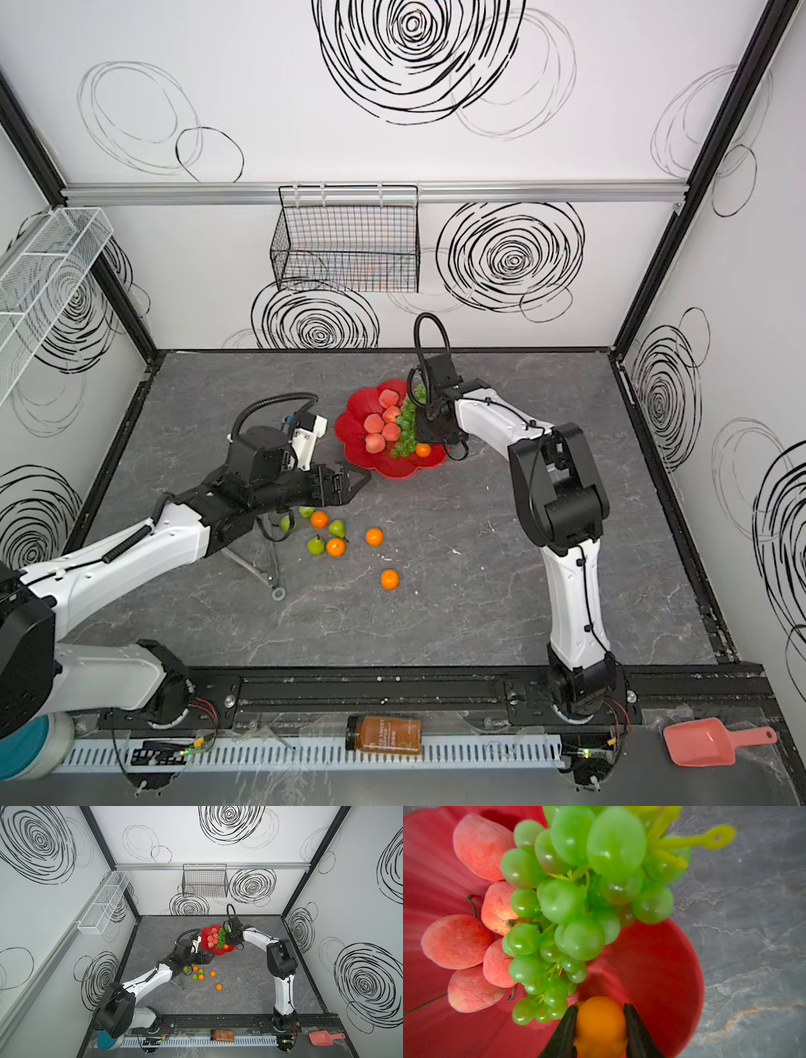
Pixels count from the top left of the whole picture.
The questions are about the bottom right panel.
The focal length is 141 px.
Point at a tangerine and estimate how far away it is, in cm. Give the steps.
Location: (600, 1026)
Opposite edges: (576, 1027), (626, 1027)
Span in the image = 626 - 576 = 50 px
Actual span ~ 2.8 cm
Depth = focal length * actual span / span in the image = 141 * 2.8 / 50 = 7.9 cm
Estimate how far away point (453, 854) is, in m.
0.12
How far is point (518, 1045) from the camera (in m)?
0.14
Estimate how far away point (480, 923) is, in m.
0.12
